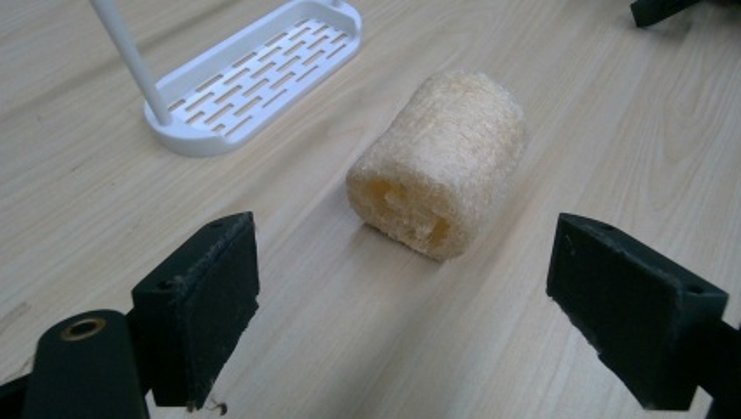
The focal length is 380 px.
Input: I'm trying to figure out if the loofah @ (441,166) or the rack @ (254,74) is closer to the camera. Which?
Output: The loofah.
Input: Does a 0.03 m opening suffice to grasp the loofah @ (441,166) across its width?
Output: No.
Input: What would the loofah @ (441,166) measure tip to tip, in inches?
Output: 3.4 in.
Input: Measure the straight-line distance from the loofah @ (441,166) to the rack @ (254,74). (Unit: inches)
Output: 6.9 in.
